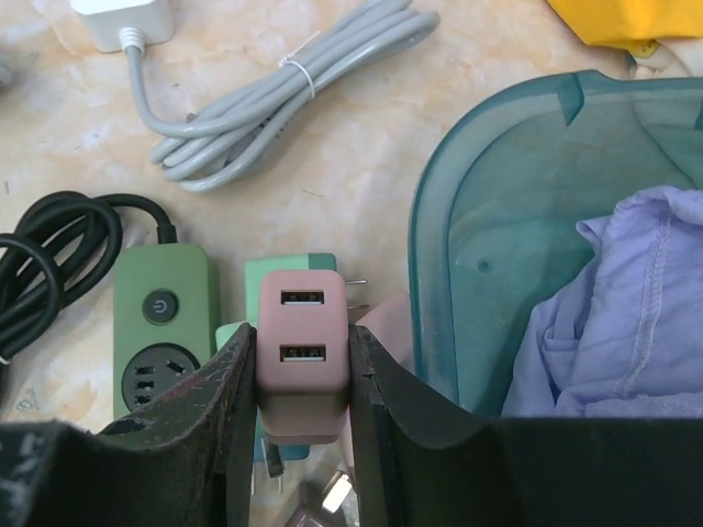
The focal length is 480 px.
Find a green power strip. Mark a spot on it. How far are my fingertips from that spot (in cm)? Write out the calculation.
Where the fingertips would meet: pixel (309, 332), depth ≈ 14.9 cm
Green power strip: pixel (168, 306), depth ≈ 22.2 cm
Forward = object depth − fingertip depth = 22.2 − 14.9 = 7.3 cm
Right of the fingertips ≈ -6.8 cm
Down from the fingertips ≈ -0.2 cm
Total distance = √(forward² + right² + down²) = √(7.3² + (-6.8)² + (-0.2)²) = 10.0 cm
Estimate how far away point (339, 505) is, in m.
0.21
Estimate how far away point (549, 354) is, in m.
0.23
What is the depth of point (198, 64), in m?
0.28
